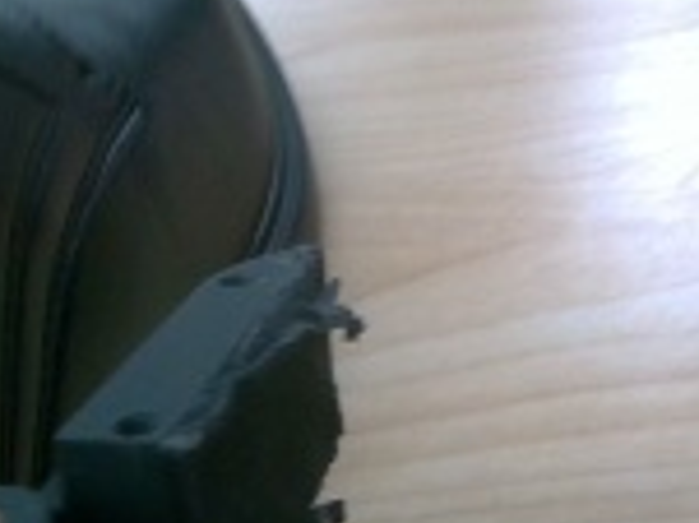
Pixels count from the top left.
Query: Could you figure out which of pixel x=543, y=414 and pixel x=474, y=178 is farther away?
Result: Pixel x=474, y=178
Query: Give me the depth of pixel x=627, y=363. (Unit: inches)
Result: About 6.8 inches
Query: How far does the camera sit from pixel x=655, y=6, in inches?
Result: About 10.9 inches
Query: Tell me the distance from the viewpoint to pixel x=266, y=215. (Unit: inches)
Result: About 8.1 inches
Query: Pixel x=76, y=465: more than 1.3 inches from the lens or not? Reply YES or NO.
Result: YES
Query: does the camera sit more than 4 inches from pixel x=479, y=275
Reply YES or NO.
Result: YES
